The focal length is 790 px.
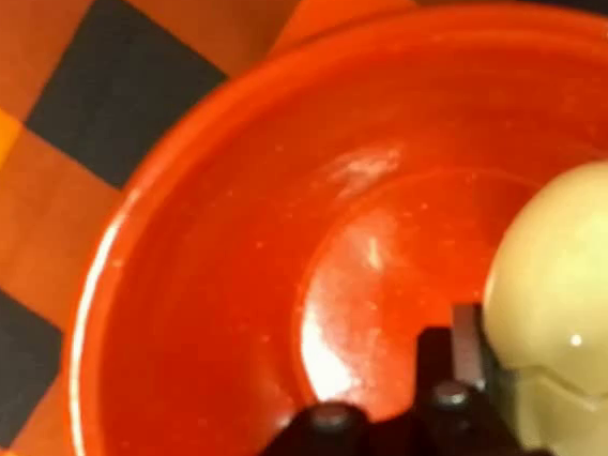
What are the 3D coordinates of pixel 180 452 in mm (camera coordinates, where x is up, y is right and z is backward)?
(-55, -30, -197)

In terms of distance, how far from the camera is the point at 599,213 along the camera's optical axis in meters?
0.135

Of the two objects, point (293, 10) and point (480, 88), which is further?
point (293, 10)

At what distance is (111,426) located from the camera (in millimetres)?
178

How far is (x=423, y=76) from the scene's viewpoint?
152 mm

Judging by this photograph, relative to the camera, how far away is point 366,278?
206 mm

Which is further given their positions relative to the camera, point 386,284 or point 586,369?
point 386,284

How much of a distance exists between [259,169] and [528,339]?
0.235ft

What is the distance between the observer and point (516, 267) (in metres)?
0.142

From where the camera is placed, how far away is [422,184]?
0.197 m

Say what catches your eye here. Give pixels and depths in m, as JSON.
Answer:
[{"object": "orange bowl", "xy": [202, 212], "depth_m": 0.176}]

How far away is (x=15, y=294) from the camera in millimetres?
230

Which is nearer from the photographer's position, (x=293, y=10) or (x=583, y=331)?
(x=583, y=331)

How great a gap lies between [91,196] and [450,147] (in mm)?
96

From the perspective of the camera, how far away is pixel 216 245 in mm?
188

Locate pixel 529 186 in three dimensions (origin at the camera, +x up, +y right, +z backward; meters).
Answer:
(0.011, 0.056, -0.191)

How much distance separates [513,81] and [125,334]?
96mm

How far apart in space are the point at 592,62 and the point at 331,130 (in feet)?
0.196
